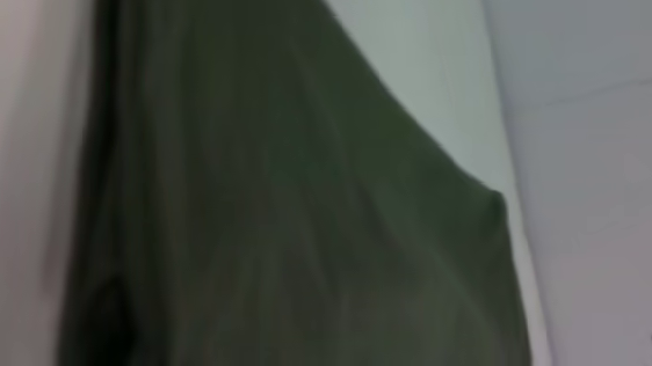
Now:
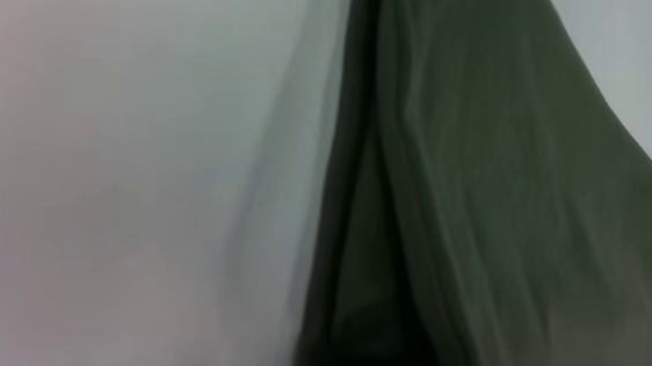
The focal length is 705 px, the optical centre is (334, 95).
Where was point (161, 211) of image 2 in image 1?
out of view
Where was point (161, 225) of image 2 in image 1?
out of view
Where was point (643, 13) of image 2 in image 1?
[418, 15]
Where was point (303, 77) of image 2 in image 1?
[36, 43]
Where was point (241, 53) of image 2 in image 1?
out of view
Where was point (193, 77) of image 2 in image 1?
out of view
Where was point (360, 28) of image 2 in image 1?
[105, 0]
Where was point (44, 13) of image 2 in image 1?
out of view
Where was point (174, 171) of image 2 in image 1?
out of view
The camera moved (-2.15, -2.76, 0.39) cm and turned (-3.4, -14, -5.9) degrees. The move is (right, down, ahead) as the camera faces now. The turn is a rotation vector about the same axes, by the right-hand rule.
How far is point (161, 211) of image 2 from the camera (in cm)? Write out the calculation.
Match in image 1: out of view, so can't triangulate
Depth by eye ≈ 15.9 cm
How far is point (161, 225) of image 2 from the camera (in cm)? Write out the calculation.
Match in image 1: out of view, so can't triangulate
Depth by eye ≈ 15.9 cm
